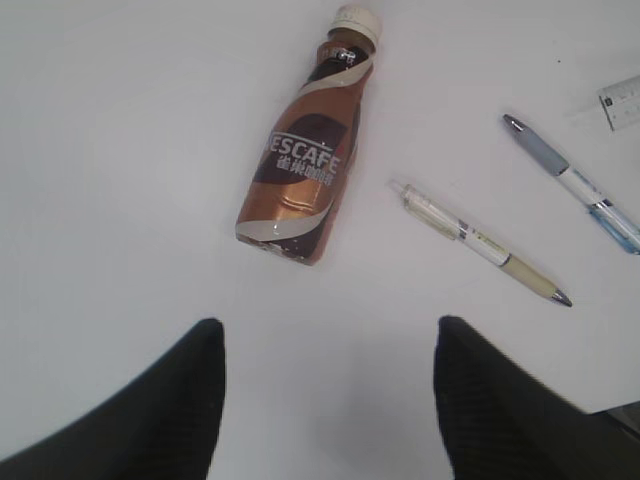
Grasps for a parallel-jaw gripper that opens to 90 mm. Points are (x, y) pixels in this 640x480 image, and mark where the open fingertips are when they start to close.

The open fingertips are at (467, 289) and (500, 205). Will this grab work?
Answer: Yes

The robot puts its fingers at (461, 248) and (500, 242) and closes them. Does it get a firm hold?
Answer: No

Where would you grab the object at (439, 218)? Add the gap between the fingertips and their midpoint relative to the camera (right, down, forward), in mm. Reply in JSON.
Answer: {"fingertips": [[470, 268], [496, 226]], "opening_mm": 35, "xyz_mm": [115, 17, 348]}

